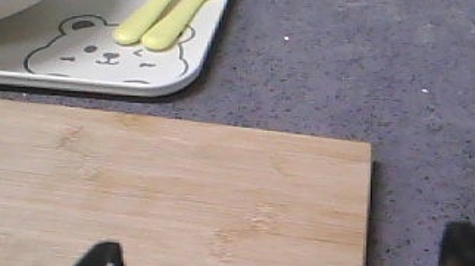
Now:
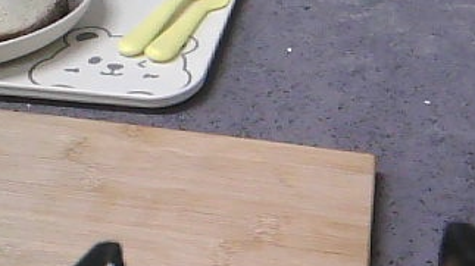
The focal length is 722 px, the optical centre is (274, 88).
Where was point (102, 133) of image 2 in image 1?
[98, 121]
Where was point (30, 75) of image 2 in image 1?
[25, 64]
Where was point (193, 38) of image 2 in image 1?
[190, 27]
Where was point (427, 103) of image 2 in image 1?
[424, 92]
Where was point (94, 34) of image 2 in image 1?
[90, 23]
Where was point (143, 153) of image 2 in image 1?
[139, 142]
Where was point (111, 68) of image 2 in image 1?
[107, 57]
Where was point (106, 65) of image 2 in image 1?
[102, 54]
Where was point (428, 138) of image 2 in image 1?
[426, 127]
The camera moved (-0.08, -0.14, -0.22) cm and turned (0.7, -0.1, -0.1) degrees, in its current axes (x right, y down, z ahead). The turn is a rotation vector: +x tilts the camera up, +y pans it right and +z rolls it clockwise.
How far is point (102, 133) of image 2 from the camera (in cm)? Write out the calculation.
Same point in image 1: (98, 121)
Lens distortion: small
With the camera's turn undone = (98, 121) rotated by (-0.7, 0.1, 0.1) degrees = (99, 130)
Shift in x = 99 − 102 = -3 px, too small to triangulate
Depth ≈ 43.3 cm
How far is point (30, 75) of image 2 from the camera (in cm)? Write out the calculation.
Same point in image 1: (25, 64)
Lens distortion: small
With the camera's turn undone = (25, 64) rotated by (-0.7, 0.1, 0.1) degrees = (27, 72)
Shift in x = 27 − 30 = -3 px, too small to triangulate
Depth ≈ 51.2 cm
